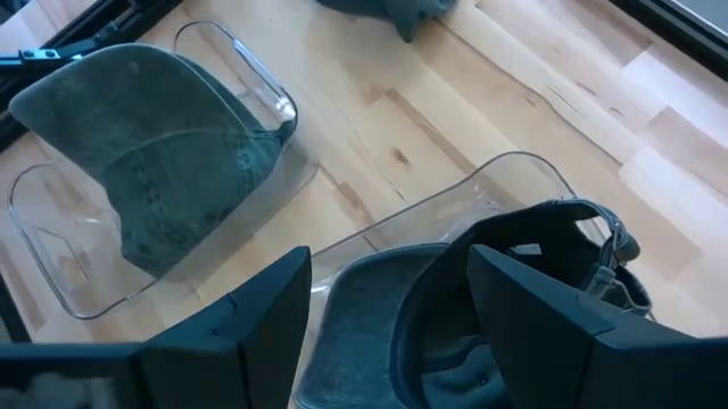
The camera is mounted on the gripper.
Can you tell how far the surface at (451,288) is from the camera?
0.334 m
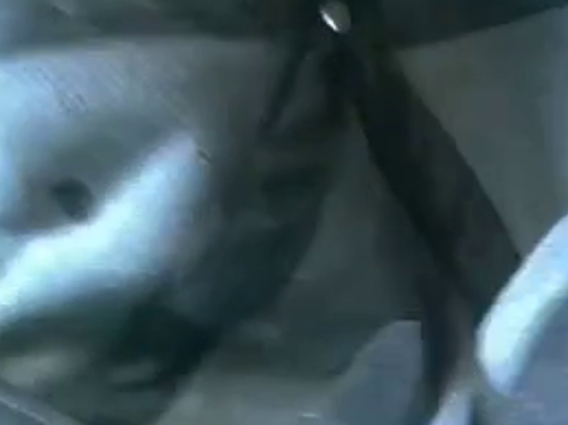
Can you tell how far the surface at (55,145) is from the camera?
0.157 m
